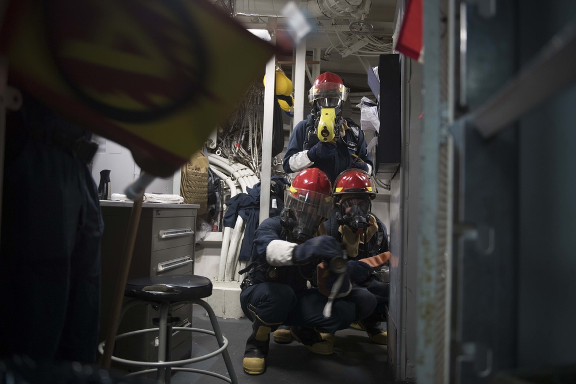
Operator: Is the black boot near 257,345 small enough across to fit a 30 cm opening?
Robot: Yes.
